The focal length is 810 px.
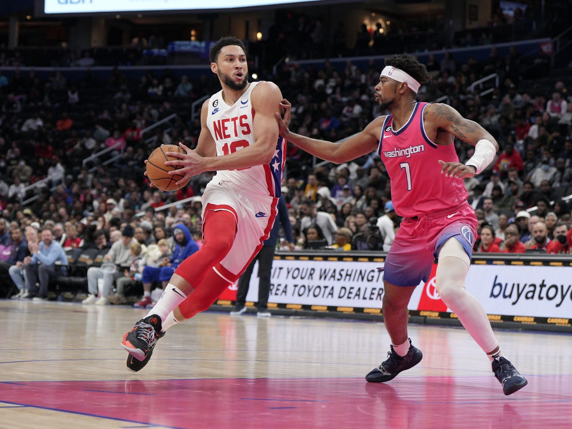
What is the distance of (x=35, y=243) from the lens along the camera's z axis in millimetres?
16451

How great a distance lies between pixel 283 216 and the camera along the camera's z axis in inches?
450

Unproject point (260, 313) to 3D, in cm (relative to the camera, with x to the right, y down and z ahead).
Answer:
(-39, 149, 1212)

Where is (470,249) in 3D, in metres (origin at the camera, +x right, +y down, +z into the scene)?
(1.07, 0.20, 4.66)

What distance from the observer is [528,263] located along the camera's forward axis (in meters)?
10.7

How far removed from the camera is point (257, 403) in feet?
11.9

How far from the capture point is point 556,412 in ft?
12.2

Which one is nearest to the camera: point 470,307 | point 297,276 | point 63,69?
point 470,307

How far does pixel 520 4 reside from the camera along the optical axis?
29.1 meters

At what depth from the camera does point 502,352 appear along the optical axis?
7.00m

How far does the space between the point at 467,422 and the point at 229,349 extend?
11.5ft

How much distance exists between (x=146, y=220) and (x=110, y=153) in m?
10.0

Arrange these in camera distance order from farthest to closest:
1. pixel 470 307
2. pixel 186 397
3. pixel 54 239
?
pixel 54 239
pixel 470 307
pixel 186 397

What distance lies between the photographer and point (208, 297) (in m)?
5.02

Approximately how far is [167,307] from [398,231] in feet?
4.78

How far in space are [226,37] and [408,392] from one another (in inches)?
105

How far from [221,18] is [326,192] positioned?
1823cm

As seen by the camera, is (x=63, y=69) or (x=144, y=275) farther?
(x=63, y=69)

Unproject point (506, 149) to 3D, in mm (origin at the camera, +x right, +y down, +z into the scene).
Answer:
(4402, -1306, 16109)

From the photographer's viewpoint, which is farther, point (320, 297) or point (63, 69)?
point (63, 69)

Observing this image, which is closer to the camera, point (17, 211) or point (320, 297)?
point (320, 297)

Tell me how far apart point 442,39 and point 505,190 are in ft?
47.0

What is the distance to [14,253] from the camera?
55.6ft
